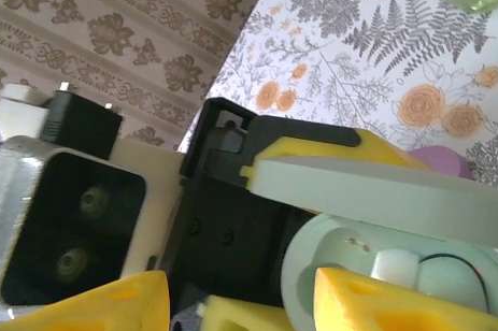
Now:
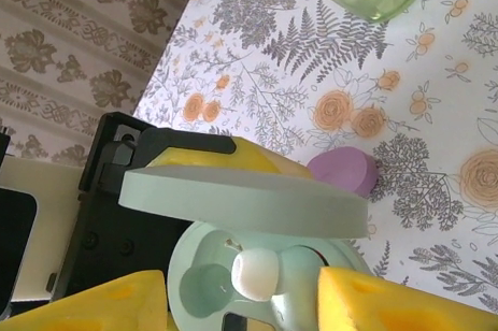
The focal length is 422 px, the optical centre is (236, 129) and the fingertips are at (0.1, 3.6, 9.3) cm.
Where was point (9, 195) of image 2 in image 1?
[124, 175]
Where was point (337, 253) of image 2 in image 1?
[491, 264]
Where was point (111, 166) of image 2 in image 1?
[218, 152]
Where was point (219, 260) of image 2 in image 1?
[339, 260]
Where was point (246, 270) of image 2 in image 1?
[385, 272]
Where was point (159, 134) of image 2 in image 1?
[273, 124]
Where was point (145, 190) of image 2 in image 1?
[284, 179]
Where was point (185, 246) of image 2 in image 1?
[304, 241]
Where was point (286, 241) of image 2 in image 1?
[425, 245]
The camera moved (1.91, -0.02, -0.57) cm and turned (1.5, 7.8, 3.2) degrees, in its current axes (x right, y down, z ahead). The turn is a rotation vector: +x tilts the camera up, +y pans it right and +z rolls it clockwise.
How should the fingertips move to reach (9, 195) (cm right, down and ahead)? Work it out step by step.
Same point in image 1: (124, 175)
Lens distortion: small
Corrected for the turn = (124, 175) rotated by (-1.5, -7.8, -3.2) degrees = (63, 197)
Parallax in x = 63 - 9 = 54 px
Pixels from centre = 63 - 236 = -173 px
Depth = (focal length · move right - pixels from centre · move ahead) / parallax = (422 · 1.91 - (-173) · (-0.57)) / 54 = (806.02 - 98.61) / 54 = 707.41 / 54 = 13.1 cm
Right of the camera = (x - centre x) · depth / focal length = (9 - 236) · 13.1 / 422 = -7.0 cm
Down from the camera = (y - centre y) · depth / focal length = (195 - 129) · 13.1 / 422 = 2.0 cm
Offset = (right, down, depth) - fingertips = (-7.0, 2.0, 13.1) - (0.1, 3.6, 9.3) = (-7.1, -1.6, 3.8) cm
Between the fingers? no
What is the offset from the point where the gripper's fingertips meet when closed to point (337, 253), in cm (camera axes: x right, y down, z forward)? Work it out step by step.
Same point in image 1: (491, 264)
Lens distortion: small
Corrected for the turn = (491, 264) rotated by (-1.5, -7.8, -3.2) degrees = (427, 254)
Parallax in x = 427 - 337 = 90 px
Pixels from centre = 427 - 236 = 191 px
Depth = (focal length · move right - pixels from centre · move ahead) / parallax = (422 · 1.91 - 191 · (-0.57)) / 90 = (806.02 - (-108.87)) / 90 = 914.89 / 90 = 10.2 cm
Right of the camera = (x - centre x) · depth / focal length = (337 - 236) · 10.2 / 422 = 2.4 cm
Down from the camera = (y - centre y) · depth / focal length = (253 - 129) · 10.2 / 422 = 3.0 cm
Offset = (right, down, depth) - fingertips = (2.4, 3.0, 10.2) - (0.1, 3.6, 9.3) = (2.3, -0.6, 0.9) cm
Between the fingers? maybe
